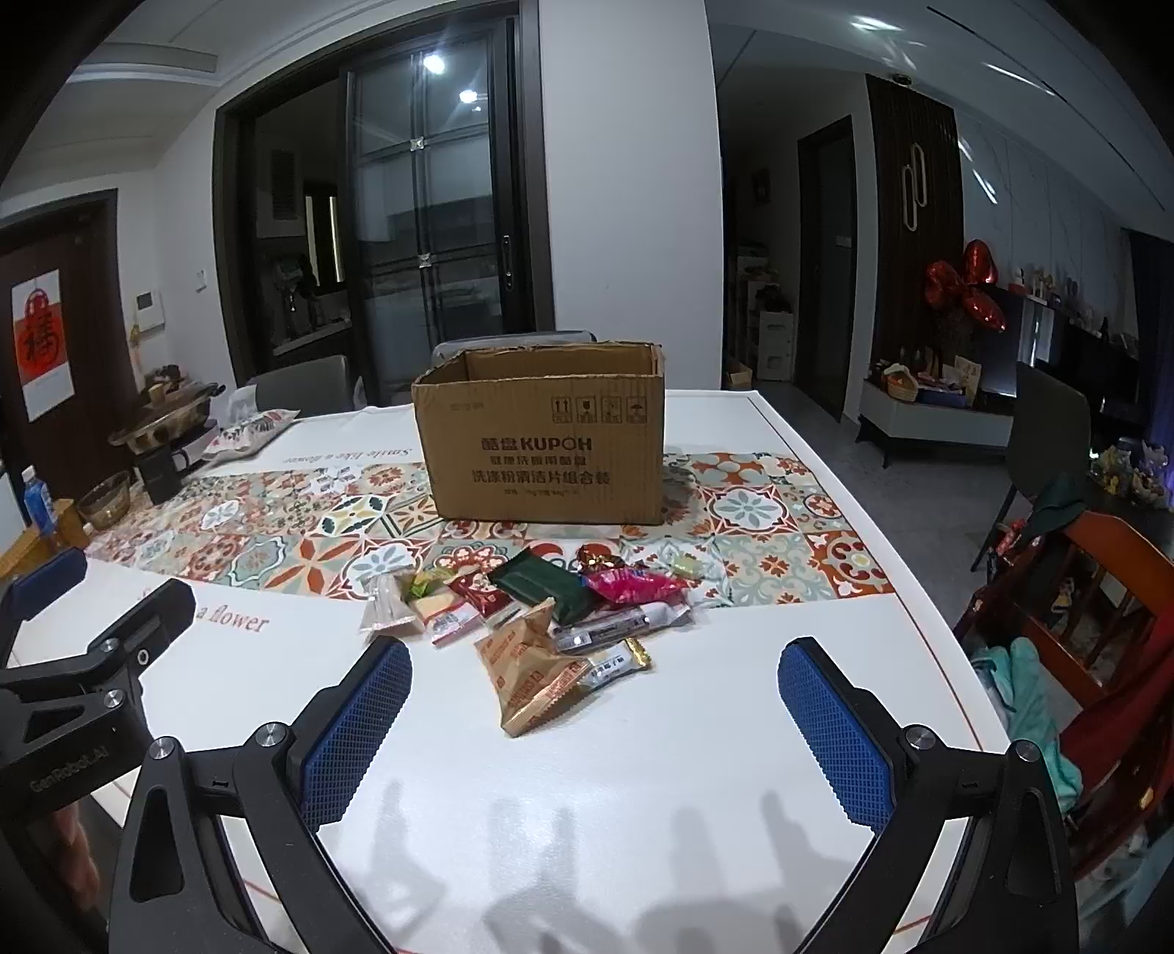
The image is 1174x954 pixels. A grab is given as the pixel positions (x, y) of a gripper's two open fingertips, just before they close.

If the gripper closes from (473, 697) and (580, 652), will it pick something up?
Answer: Yes

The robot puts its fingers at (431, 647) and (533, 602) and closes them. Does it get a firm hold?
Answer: No

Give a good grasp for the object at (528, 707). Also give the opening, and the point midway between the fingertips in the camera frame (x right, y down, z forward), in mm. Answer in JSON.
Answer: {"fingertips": [[474, 685], [572, 652]], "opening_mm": 68, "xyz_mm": [-46, 107, 279]}

